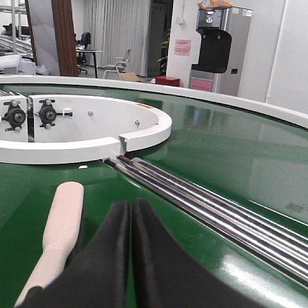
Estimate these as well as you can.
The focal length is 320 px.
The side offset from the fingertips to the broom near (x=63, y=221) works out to 7 centimeters to the left.
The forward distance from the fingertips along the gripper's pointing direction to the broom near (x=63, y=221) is 19 centimeters.
